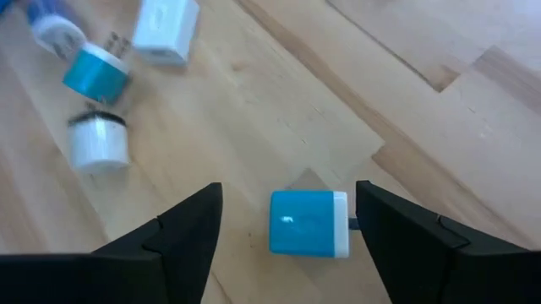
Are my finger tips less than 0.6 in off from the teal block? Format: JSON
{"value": false}
